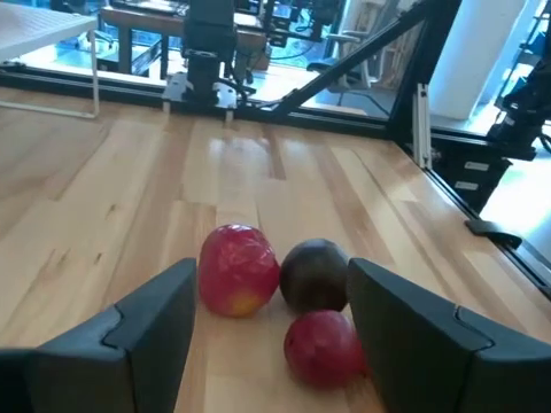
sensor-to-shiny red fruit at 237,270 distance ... 24.7 cm
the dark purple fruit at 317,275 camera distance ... 26.0 cm
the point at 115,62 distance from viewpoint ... 224.7 cm
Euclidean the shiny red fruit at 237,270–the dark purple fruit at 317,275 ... 5.6 cm
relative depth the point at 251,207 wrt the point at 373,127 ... -28.3 cm
